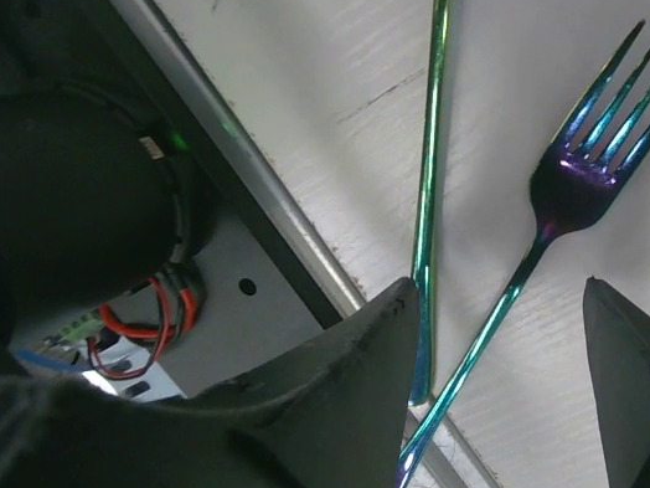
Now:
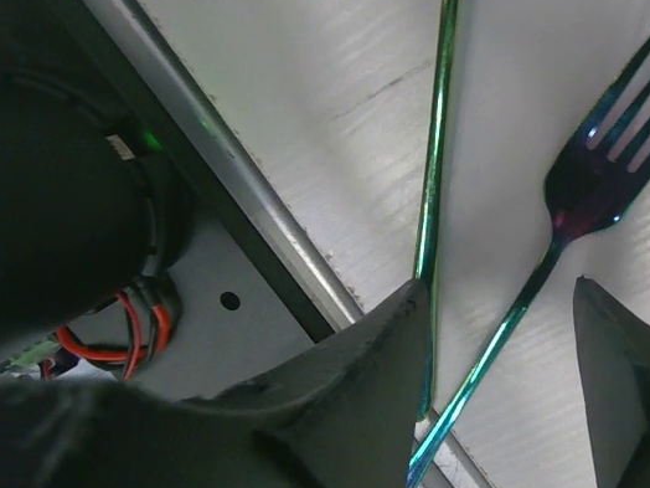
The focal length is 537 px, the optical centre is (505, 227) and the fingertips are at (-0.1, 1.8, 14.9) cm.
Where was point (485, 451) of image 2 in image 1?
[480, 434]
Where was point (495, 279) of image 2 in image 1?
[487, 272]
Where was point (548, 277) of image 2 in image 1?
[533, 271]
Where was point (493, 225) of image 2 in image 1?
[484, 220]
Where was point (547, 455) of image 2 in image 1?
[539, 439]
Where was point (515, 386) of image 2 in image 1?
[507, 373]
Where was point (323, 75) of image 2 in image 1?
[328, 82]
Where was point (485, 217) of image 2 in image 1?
[477, 214]
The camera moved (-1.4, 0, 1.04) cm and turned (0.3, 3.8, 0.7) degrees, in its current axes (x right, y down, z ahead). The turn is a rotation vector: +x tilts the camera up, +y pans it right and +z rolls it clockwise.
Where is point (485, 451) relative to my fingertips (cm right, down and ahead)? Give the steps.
Same point in image 1: (480, 434)
Lens distortion: small
Corrected for the turn = (480, 434) rotated by (-0.3, -3.8, -0.7) degrees = (447, 439)
Parallax in x = 447 - 485 = -38 px
Pixels from centre = 447 - 505 = -58 px
Depth = (focal length × move right - pixels from centre × move ahead) / parallax = (537 × (-1.4) - (-58) × 1.04) / (-38) = (-751.8 - (-60.32)) / (-38) = -691.48 / (-38) = 18.2 cm
Right of the camera = (x - centre x) × depth / focal length = (485 - 505) × 18.2 / 537 = -0.7 cm
Down from the camera = (y - centre y) × depth / focal length = (451 - 227) × 18.2 / 537 = 7.6 cm
From the fingertips = (right, down, depth) - fingertips = (-0.7, 7.6, 18.2) - (-0.1, 1.8, 14.9) = (-0.6, 5.8, 3.3) cm
Between the fingers? no
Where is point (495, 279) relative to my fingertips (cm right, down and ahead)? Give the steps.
Same point in image 1: (487, 272)
Lens distortion: small
Corrected for the turn = (487, 272) rotated by (-0.3, -3.8, -0.7) degrees = (452, 275)
Parallax in x = 452 - 495 = -43 px
Pixels from centre = 452 - 505 = -53 px
Depth = (focal length × move right - pixels from centre × move ahead) / parallax = (537 × (-1.4) - (-53) × 1.04) / (-43) = (-751.8 - (-55.12)) / (-43) = -696.68 / (-43) = 16.2 cm
Right of the camera = (x - centre x) × depth / focal length = (495 - 505) × 16.2 / 537 = -0.3 cm
Down from the camera = (y - centre y) × depth / focal length = (279 - 227) × 16.2 / 537 = 1.6 cm
From the fingertips = (right, down, depth) - fingertips = (-0.3, 1.6, 16.2) - (-0.1, 1.8, 14.9) = (-0.2, -0.2, 1.3) cm
Between the fingers? maybe
